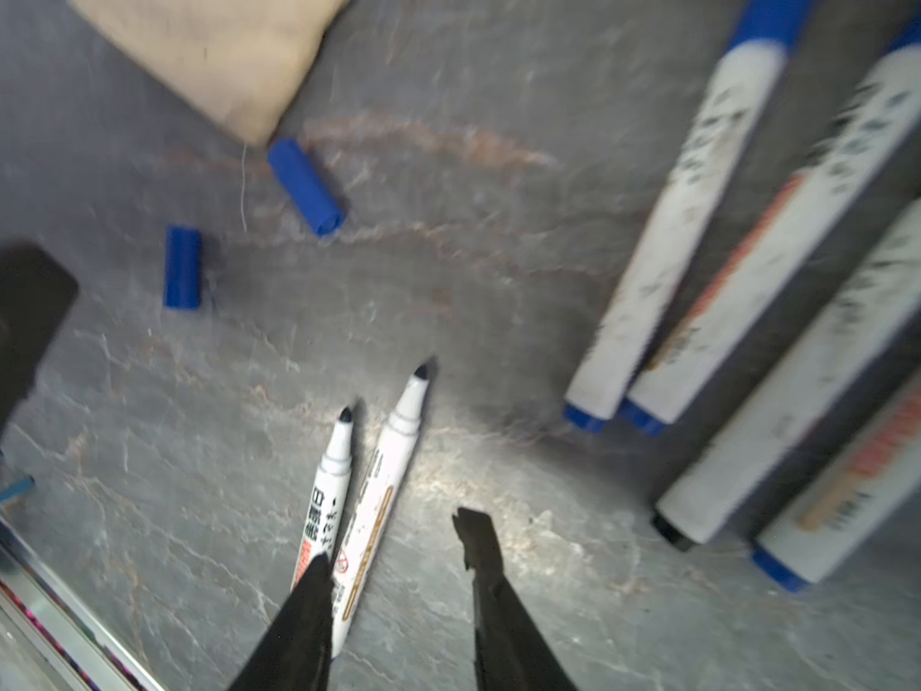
If the photo is rotated 90 degrees clockwise, which ends up farther right: the white pen at [400, 430] or the blue pen cap at [784, 23]? the blue pen cap
If a horizontal line sweeps up the photo from its bottom edge, which would it touch first, the white pen at [400, 430] or the blue pen cap at [784, 23]? the white pen
Which half of a mirrored copy of this photo contains the blue pen cap at [784, 23], right or left? left
Is it wrong to say that the white pen at [400, 430] sits left of the blue pen cap at [784, 23] from the camera's point of view? no
